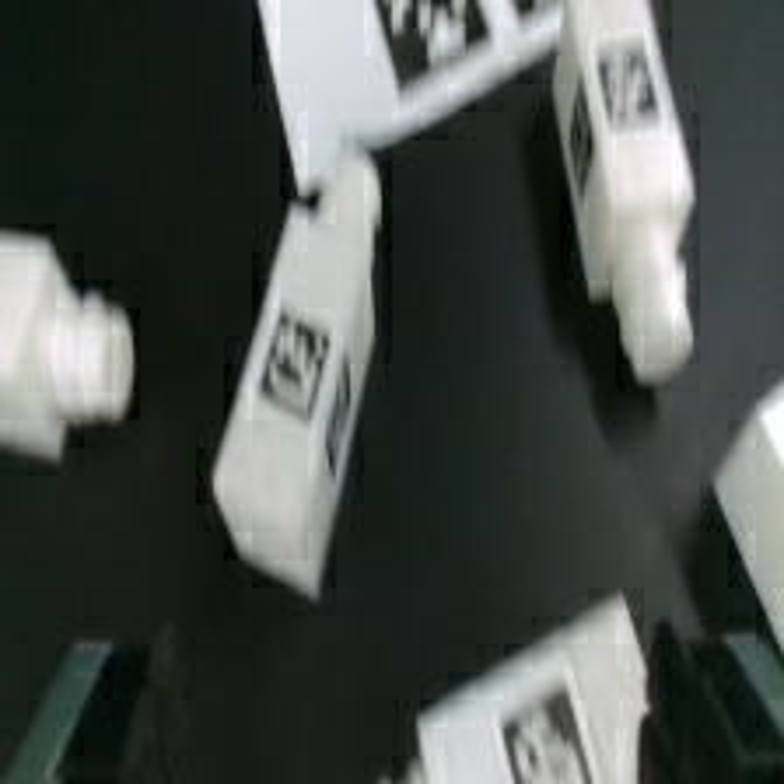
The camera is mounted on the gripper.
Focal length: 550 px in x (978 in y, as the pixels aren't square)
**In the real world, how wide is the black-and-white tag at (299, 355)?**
about 1.8 cm

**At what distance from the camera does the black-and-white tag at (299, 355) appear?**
about 18.3 cm

